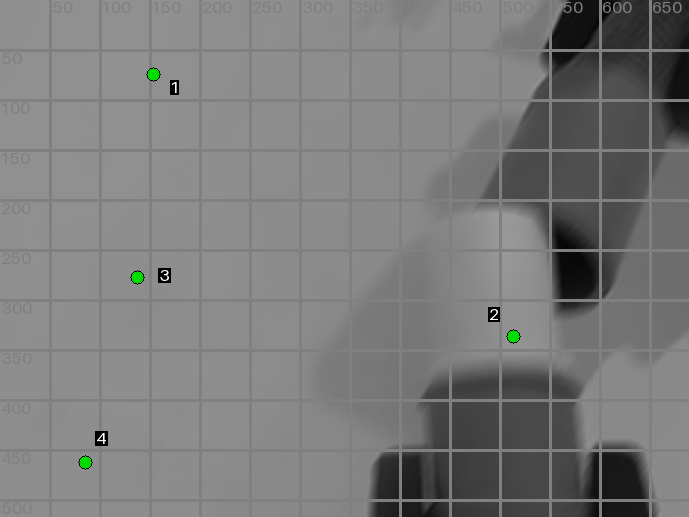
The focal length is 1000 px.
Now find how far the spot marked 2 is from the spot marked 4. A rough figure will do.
14 centimetres.
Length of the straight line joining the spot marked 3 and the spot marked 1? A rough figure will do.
8 centimetres.
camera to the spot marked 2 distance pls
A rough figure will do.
15 centimetres.
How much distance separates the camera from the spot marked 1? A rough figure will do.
34 centimetres.
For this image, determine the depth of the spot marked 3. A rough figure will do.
28 centimetres.
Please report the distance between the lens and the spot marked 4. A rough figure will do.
25 centimetres.
